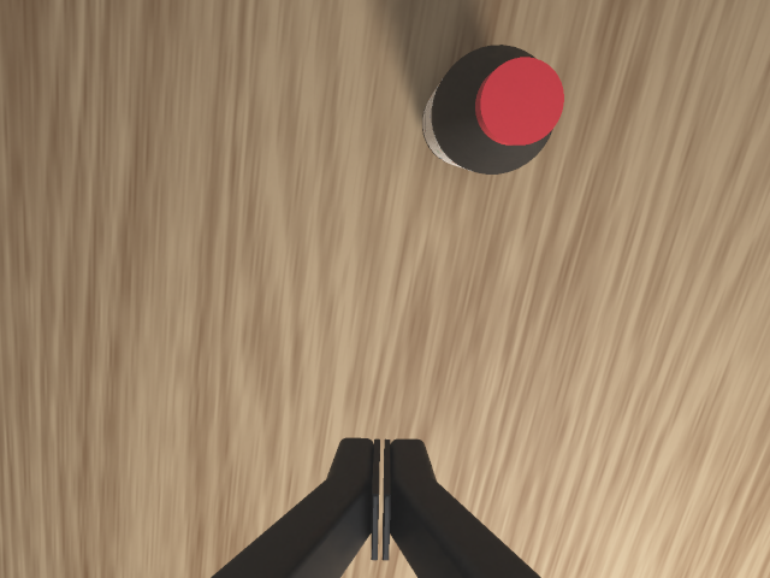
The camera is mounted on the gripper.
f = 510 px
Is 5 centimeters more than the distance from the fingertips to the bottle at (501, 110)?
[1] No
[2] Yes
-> 1
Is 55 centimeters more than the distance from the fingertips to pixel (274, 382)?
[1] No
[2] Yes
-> 2
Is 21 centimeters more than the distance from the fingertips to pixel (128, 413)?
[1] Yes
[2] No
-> 2
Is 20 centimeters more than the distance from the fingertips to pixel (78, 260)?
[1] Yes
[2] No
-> 2
